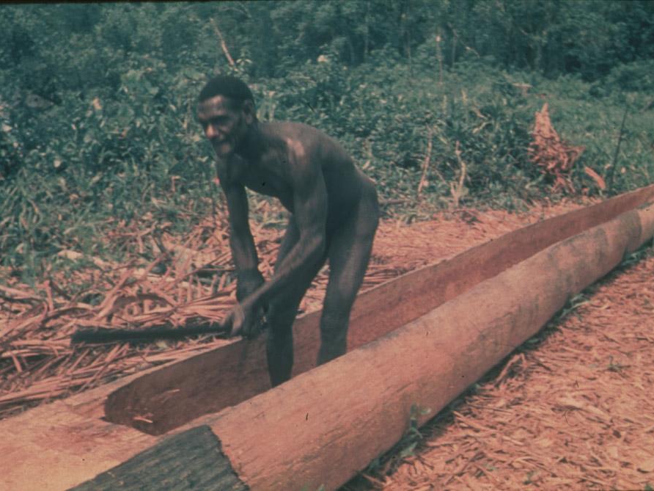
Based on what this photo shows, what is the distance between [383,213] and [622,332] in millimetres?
3259

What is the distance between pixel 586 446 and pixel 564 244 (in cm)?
212

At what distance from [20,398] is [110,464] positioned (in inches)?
58.4

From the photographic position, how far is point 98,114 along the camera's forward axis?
708 cm

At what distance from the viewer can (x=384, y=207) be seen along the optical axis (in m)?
7.40

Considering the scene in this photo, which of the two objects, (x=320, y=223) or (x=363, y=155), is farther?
(x=363, y=155)

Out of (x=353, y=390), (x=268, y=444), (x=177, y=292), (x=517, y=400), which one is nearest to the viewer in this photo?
(x=268, y=444)

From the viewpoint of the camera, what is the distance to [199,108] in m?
2.73

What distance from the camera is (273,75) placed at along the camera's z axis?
10.7m

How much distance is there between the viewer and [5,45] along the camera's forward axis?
7612 millimetres

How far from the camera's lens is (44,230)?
5.28 m

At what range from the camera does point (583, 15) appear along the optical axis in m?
15.9

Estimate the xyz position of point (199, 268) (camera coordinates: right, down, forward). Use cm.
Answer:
(-92, 16, 459)

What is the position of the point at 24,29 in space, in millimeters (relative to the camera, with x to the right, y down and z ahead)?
(-3701, -2638, 7766)

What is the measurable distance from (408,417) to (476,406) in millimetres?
784

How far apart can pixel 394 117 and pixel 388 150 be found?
631mm

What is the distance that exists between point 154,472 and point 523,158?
8344mm

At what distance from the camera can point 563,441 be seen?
3199 mm

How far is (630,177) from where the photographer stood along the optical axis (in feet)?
32.0

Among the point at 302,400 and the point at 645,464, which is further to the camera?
the point at 645,464

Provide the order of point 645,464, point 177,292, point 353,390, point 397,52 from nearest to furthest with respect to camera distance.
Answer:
point 353,390
point 645,464
point 177,292
point 397,52

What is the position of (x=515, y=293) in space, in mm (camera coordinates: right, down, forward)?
(1165, 295, 3972)

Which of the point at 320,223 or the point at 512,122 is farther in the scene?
the point at 512,122
